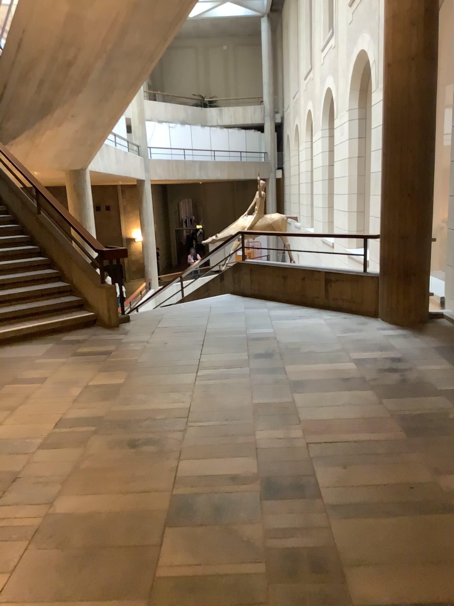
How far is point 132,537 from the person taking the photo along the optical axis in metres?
2.25

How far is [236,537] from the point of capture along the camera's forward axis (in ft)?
7.30

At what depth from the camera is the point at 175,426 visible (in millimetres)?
3328

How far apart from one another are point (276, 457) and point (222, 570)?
0.93 m

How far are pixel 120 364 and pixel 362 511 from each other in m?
2.83

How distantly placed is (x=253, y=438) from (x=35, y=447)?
135cm

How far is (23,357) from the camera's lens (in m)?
4.92

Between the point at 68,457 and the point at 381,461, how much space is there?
1.80 m

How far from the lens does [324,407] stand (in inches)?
139

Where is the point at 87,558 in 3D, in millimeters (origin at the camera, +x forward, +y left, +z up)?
(2131, 587, -1111)

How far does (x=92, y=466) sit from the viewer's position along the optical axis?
2.87 meters

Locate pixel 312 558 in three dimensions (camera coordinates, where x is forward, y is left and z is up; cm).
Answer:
(207, -36, -108)

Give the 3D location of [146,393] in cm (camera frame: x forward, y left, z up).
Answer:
(393, 62, -76)

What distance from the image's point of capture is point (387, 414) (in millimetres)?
3348

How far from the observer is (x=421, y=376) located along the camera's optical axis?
3967mm

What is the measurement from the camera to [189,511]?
2418mm
